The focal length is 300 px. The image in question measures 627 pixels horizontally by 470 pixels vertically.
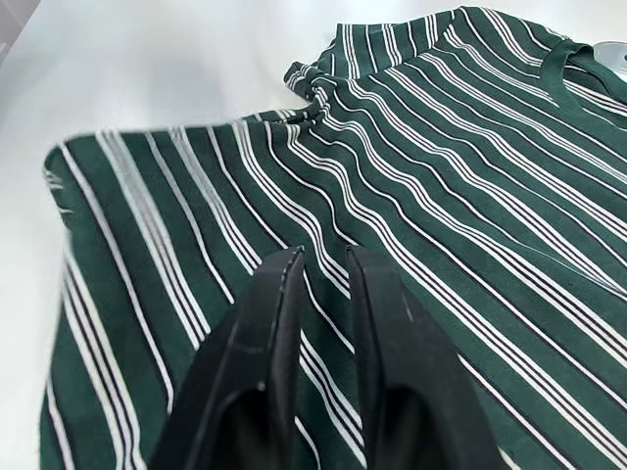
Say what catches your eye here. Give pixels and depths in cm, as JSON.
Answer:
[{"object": "striped cloth", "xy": [491, 147], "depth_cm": 19.7}]

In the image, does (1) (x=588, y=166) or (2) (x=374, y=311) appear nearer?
(2) (x=374, y=311)

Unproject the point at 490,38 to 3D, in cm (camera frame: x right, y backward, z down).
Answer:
(15.3, -26.3, -18.6)

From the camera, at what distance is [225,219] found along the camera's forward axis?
0.529ft

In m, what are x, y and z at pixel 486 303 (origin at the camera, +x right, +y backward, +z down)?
(0.077, -0.136, 0.025)

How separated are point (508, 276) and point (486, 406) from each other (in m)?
0.061

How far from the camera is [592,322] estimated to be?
0.129m

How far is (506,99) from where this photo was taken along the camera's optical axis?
22.8 cm

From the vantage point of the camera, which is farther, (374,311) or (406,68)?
(406,68)

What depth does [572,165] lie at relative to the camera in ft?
0.613

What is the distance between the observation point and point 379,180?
18.3 cm

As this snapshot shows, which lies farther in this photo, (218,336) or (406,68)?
(406,68)

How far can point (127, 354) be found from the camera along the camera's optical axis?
0.412 ft

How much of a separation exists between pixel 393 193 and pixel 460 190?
0.040m

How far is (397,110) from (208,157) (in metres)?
0.142

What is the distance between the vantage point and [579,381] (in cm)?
11.8

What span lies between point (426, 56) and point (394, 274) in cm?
26.7

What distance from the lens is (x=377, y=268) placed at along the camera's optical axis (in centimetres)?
7.6
